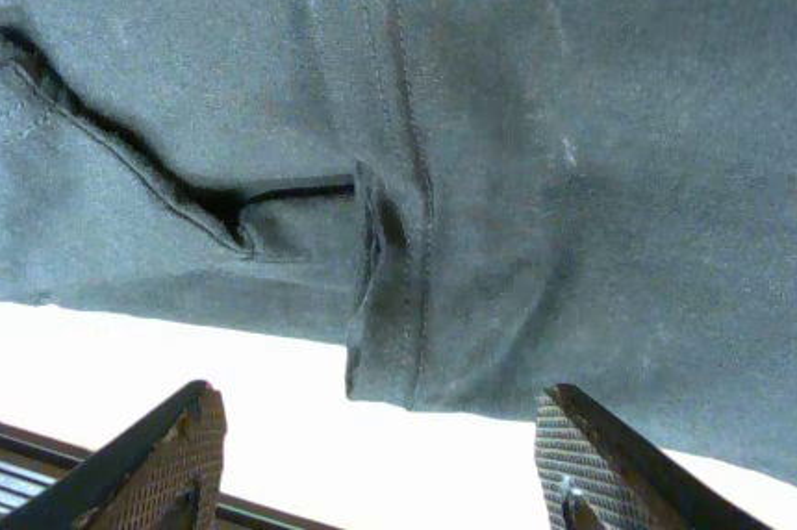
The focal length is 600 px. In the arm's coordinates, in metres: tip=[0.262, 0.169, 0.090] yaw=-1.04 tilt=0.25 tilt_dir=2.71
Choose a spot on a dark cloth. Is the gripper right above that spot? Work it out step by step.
Dark cloth: at (514, 121)
Spot straight below the gripper: (437, 184)
Error right in the picture ≈ 0.017 m
Error up in the picture ≈ 0.019 m
Picture right, in the arm's axes = (cos(yaw), sin(yaw)) = (cos(-1.04), sin(-1.04)) = (0.506, -0.862)
Picture up, in the arm's axes = (-sin(yaw), cos(yaw)) = (0.862, 0.506)
Move = error right · picture right + error up · picture up = 0.017 · (0.506, -0.862) + 0.019 · (0.862, 0.506) = (0.025, -0.005) m
Goal = tip + move = (0.262, 0.169) + (0.025, -0.005) = (0.287, 0.164) m
Length of the move = √(0.025² + (-0.005)²) = 0.025 m
Lined up (within 0.02 m)? 0.025 ≥ 0.02, so no
